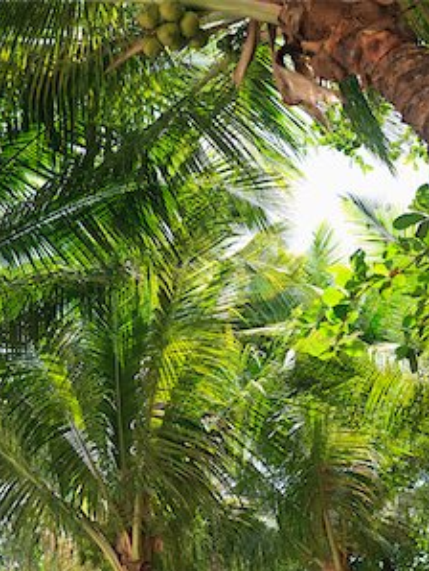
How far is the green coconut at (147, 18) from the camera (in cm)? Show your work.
Edges: (149, 3), (149, 31)
Physical size ≈ 11.4 cm
Apparent size = 31 - 3 = 28 px
Focal length ≈ 960 px
Distance = focal length * physical size / apparent size = 960 * 11.4 / 28 = 390.9 cm
